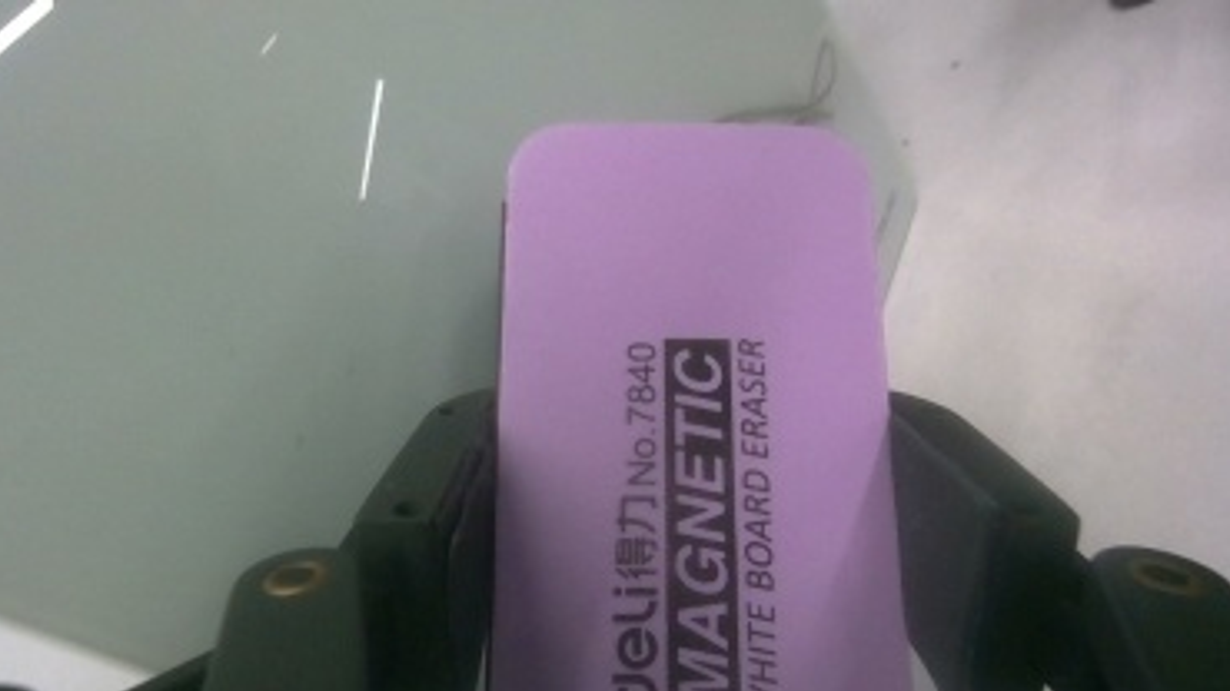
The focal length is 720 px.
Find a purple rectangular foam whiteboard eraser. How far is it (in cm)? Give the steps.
Pixel: (699, 672)
Endpoints: (500, 461), (885, 461)
Span in the image = 885 - 500 = 385 px
Physical span ≈ 4.4 cm
Distance from the camera = focal length * physical span / span in the image = 720 * 4.4 / 385 = 8.2 cm
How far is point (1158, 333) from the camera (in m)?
0.194
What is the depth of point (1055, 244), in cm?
21.8
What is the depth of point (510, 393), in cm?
8.4
